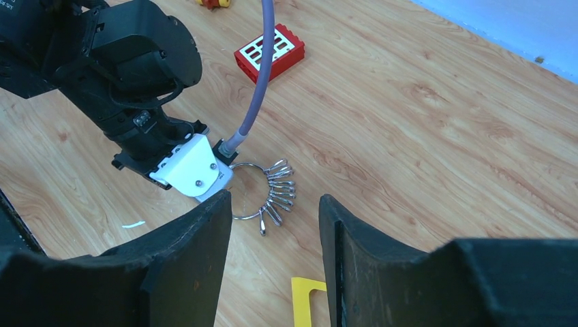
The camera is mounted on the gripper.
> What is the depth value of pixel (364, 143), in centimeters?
43.1 centimeters
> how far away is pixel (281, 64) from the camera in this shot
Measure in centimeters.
47.2 centimeters
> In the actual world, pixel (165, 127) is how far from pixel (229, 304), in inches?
9.0 inches
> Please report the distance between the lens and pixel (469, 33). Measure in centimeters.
49.2 centimeters
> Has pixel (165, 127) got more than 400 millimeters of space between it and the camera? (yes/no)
No
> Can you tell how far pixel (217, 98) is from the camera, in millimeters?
481 millimeters
